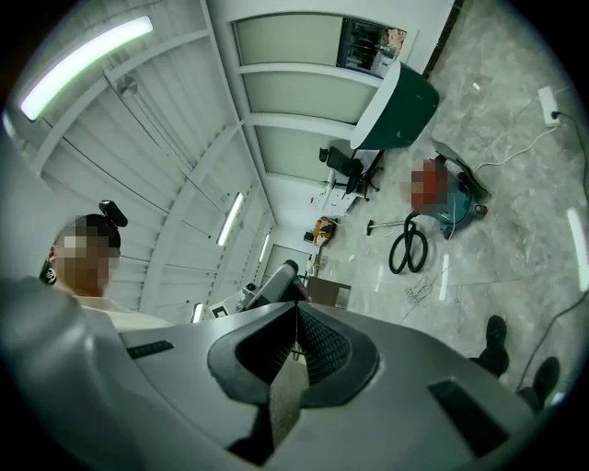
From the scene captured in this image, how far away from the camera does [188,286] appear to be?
223.4 centimetres

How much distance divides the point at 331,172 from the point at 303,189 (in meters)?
1.222

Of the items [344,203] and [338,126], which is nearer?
[338,126]

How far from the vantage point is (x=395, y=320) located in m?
0.979

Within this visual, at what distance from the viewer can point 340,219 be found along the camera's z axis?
444.6cm

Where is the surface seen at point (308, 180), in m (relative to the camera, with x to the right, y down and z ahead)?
(0.385, -1.551, 3.711)

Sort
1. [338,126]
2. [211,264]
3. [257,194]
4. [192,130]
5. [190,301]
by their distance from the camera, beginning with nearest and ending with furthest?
[192,130], [338,126], [190,301], [211,264], [257,194]

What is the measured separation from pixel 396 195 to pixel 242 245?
426.0 cm

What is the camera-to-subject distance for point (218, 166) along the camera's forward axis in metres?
2.292

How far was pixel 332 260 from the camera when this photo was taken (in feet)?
13.442

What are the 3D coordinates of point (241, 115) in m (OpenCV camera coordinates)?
(-1.019, -2.319, 2.076)

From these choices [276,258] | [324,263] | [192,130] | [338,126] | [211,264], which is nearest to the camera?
[192,130]

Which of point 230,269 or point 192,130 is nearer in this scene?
point 192,130

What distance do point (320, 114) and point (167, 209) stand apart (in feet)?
9.339

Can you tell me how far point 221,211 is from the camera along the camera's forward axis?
2.511 m

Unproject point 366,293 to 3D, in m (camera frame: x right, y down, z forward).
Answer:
(0.957, 0.767, 1.666)

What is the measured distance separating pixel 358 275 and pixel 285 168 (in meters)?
3.126

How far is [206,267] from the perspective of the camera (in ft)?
9.027

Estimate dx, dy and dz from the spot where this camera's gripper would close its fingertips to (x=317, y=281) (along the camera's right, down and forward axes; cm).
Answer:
(37.6, 70.7, 214.3)

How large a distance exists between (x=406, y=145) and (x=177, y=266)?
3790 millimetres

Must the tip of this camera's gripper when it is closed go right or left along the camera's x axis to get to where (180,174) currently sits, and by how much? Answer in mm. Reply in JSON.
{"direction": "left", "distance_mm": 1634}

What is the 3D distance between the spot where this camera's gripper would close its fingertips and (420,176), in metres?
0.962

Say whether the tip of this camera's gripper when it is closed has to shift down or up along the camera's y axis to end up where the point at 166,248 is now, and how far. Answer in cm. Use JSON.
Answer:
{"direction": "down", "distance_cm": 11.3}

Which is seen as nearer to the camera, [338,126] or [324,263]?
[338,126]

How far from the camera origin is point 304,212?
5.281m

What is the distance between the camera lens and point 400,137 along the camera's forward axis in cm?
118.6

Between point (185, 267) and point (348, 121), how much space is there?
151.44 inches
